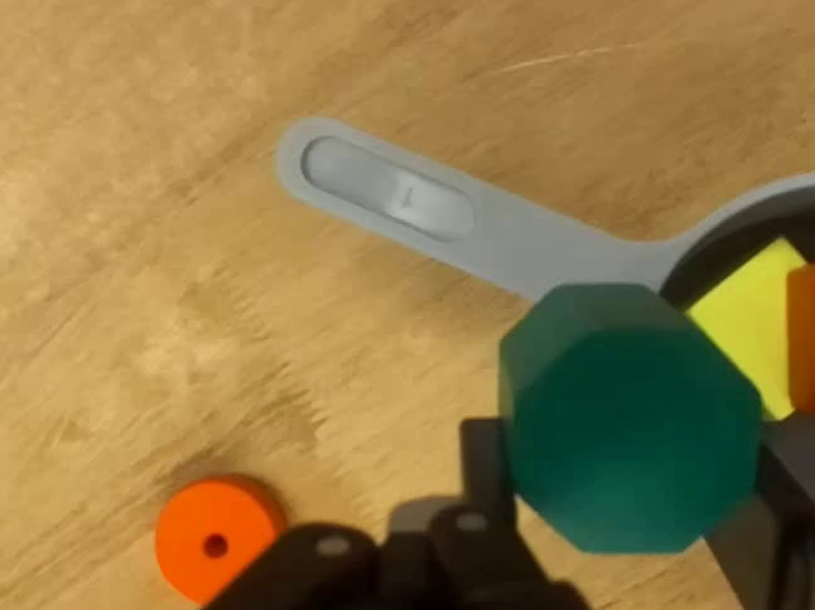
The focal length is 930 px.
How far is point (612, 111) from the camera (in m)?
0.25
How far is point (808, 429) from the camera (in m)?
0.25
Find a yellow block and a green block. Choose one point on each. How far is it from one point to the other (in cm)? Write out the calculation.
Yellow block: pixel (738, 314), depth ≈ 21.3 cm
Green block: pixel (631, 411), depth ≈ 14.1 cm
Difference in the image plane ≈ 4.4 cm
Depth difference = 21.3 − 14.1 = 7.2 cm
Distance = √(difference in the image plane² + depth difference²) = √(4.4² + 7.2²) = 8.4 cm
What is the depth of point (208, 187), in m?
0.26
